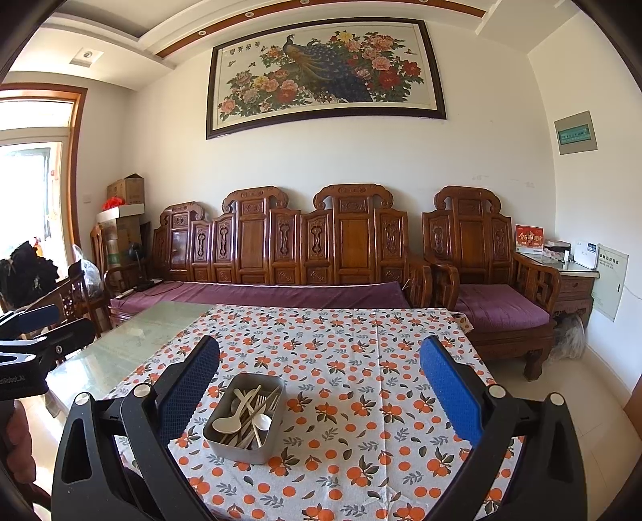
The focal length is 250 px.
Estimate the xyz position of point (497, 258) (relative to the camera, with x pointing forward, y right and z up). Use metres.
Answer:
(1.370, 1.217, 0.085)

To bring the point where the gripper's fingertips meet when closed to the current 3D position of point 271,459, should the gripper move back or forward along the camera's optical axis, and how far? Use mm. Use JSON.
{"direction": "forward", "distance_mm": 211}

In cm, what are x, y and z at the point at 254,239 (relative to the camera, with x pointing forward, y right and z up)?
(169.8, -46.3, 21.8)

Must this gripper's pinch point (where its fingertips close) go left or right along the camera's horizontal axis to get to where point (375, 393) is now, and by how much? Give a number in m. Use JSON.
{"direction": "right", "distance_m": 0.127}

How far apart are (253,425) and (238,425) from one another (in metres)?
0.030

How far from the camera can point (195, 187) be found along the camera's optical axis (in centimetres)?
177.5

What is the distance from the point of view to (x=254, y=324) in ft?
2.843

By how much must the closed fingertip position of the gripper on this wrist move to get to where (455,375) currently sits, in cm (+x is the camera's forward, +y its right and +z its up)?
(-5.0, 5.2, -0.4)

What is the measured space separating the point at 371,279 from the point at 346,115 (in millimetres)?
1132

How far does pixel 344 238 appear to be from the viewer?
5.189 feet

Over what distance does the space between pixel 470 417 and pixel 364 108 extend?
179.2 cm

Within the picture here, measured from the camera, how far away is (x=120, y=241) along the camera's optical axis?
5.243ft

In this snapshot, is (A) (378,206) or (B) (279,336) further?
(A) (378,206)

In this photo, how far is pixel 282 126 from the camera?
1.548 meters

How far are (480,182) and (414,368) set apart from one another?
1.481m

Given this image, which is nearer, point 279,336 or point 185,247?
point 279,336

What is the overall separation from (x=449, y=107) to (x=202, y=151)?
76.05 inches

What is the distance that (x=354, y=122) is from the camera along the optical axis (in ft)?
4.797

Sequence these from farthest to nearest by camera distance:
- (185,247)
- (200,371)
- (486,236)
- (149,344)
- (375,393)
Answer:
(185,247)
(486,236)
(149,344)
(375,393)
(200,371)

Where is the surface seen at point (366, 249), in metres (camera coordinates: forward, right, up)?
(1.557, 0.296, 0.133)

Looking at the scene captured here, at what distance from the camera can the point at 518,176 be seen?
4.239 feet

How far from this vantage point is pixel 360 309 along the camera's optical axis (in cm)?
94.6

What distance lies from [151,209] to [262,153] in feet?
4.117

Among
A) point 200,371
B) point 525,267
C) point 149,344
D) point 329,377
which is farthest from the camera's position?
point 525,267

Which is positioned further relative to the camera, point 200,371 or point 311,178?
point 311,178

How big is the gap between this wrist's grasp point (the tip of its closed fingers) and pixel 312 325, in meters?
0.740

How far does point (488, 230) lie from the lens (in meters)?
1.381
